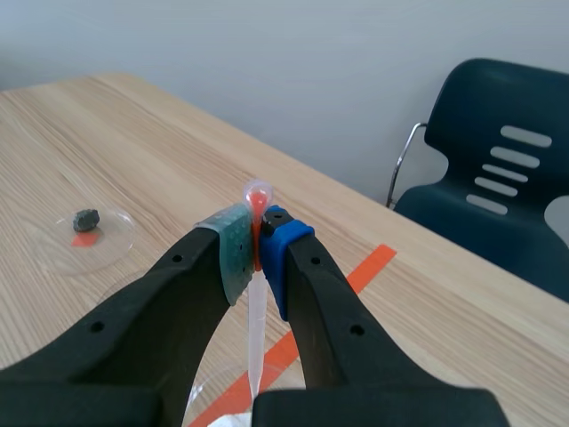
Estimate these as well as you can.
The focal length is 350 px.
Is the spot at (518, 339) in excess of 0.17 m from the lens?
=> Yes
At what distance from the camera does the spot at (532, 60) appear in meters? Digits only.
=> 0.790
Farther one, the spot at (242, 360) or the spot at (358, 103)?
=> spot at (358, 103)
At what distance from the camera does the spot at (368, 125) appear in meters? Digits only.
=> 0.978
